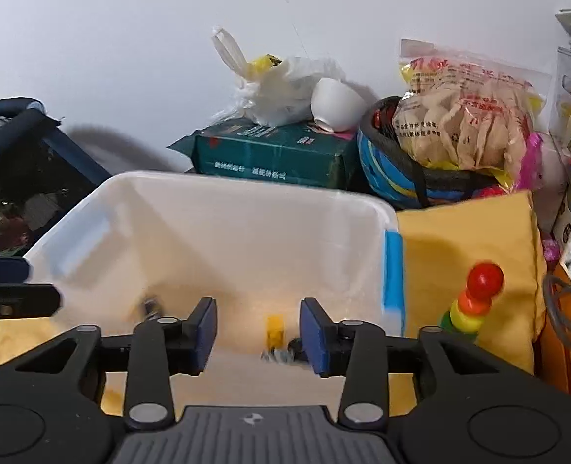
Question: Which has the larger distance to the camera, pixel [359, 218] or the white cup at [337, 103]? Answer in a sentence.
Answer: Ranking pixel [359, 218] and the white cup at [337, 103] by depth, the farther comes out as the white cup at [337, 103].

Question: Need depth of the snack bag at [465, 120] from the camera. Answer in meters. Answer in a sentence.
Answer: The distance from the camera to the snack bag at [465, 120] is 0.424 meters.

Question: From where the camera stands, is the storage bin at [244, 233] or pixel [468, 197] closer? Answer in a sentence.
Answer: From the camera's viewpoint, the closer of the storage bin at [244, 233] and pixel [468, 197] is the storage bin at [244, 233].

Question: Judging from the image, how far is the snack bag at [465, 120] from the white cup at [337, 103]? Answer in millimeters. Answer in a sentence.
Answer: A string stretched from the snack bag at [465, 120] to the white cup at [337, 103] would measure 205 millimeters.

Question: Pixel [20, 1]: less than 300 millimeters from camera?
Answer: no

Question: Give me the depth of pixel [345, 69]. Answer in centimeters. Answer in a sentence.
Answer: From the viewpoint of this photo, pixel [345, 69] is 61.3 centimeters away.

